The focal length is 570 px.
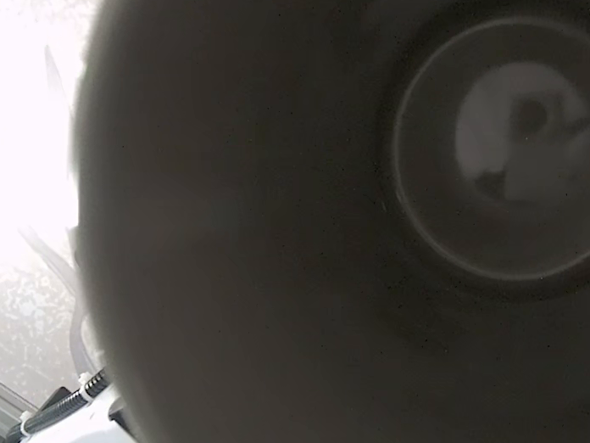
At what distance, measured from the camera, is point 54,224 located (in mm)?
779

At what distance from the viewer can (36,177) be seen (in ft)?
2.53

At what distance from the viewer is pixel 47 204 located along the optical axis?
775mm

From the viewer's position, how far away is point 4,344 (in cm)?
81.4

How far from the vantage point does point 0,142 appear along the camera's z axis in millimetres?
767
